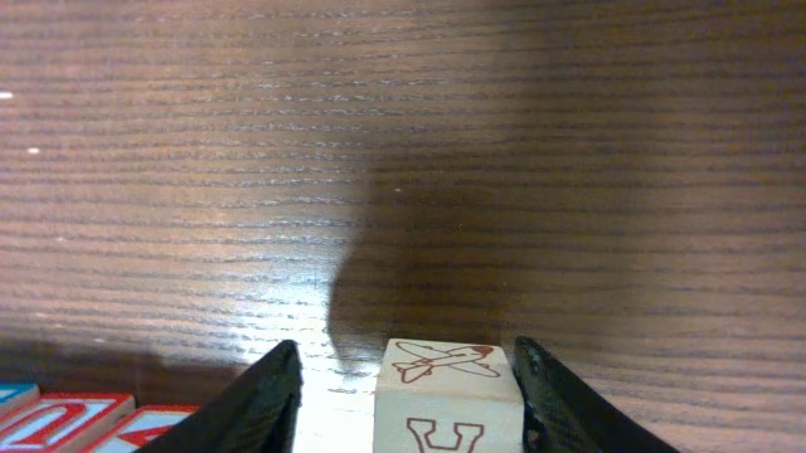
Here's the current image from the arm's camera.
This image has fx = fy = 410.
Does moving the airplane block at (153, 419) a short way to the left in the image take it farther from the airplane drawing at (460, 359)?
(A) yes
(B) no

(A) yes

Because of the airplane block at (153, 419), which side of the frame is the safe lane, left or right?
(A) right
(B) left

(A) right

